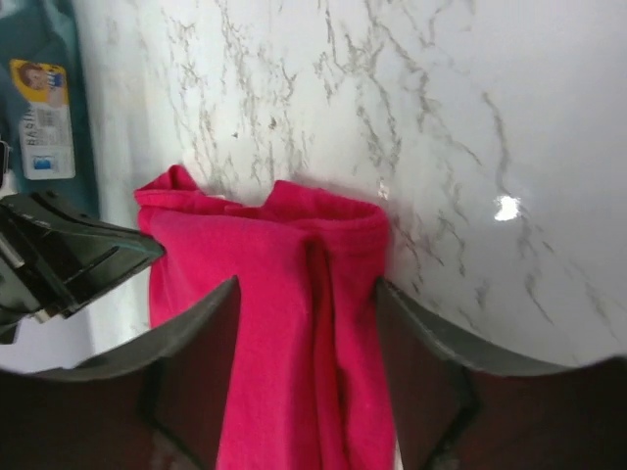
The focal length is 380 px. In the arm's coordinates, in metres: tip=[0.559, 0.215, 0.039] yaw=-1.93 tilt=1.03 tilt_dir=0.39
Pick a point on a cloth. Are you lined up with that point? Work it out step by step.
Cloth: at (308, 405)
Spot straight below the gripper: (326, 283)
Offset right in the picture ≈ -0.007 m
Offset up in the picture ≈ -0.056 m
Picture right, in the arm's axes = (cos(yaw), sin(yaw)) = (cos(-1.93), sin(-1.93)) = (-0.352, -0.936)
Picture up, in the arm's axes = (-sin(yaw), cos(yaw)) = (0.936, -0.352)
Move = offset right × picture right + offset up × picture up = -0.007 × (-0.352, -0.936) + (-0.056) × (0.936, -0.352) = (-0.050, 0.026) m
Goal = tip + move = (0.559, 0.215) + (-0.050, 0.026) = (0.509, 0.241) m
Distance to move = √((-0.050)² + 0.026²) = 0.056 m
Lined up (within 0.02 m)? 0.056 ≥ 0.02, so no
